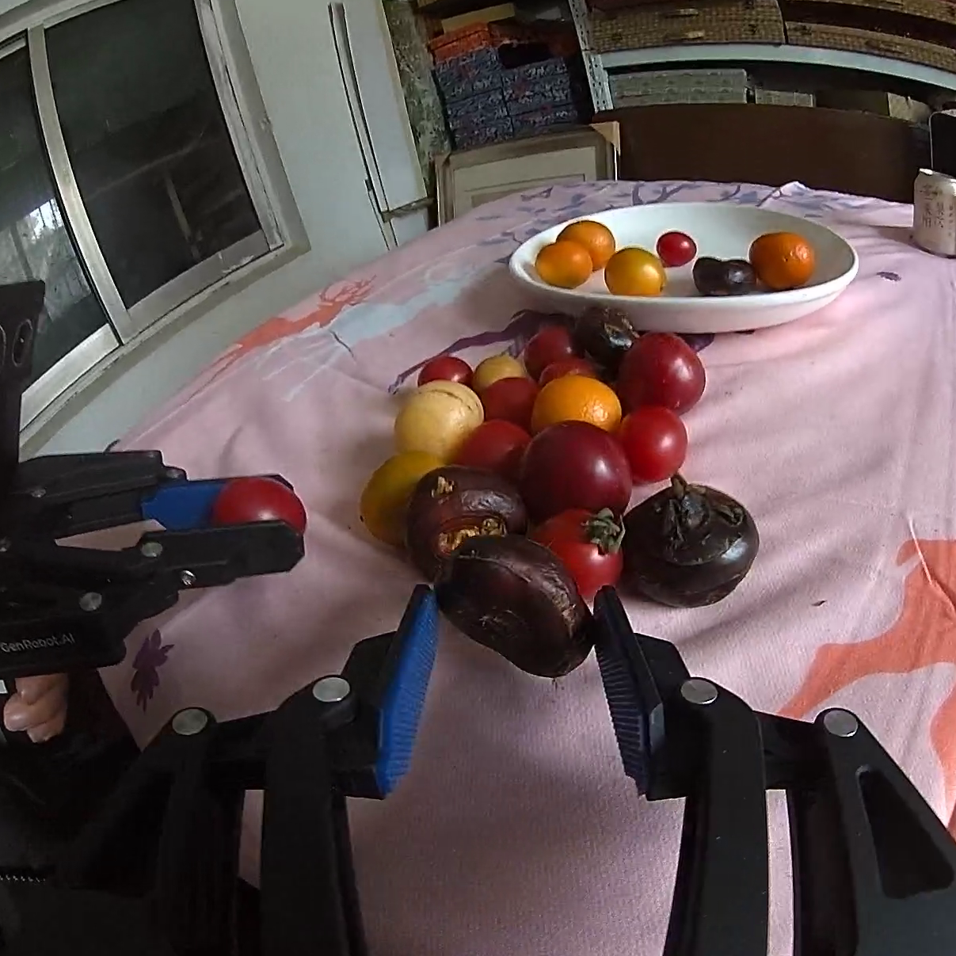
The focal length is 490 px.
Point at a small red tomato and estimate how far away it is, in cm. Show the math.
Pixel: (582, 538)
Edge pixels: (561, 513), (618, 579)
Size in pixels = sqrt((618 - 561)^2 + (579 - 513)^2) = 87 px
Physical size ≈ 2.6 cm
Depth = focal length * physical size / size in pixels = 490 * 2.6 / 87 = 14.6 cm
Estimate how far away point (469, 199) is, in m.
1.423
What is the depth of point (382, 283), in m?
0.466
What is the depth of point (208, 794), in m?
0.051
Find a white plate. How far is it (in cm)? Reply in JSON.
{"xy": [722, 230], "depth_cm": 37.2}
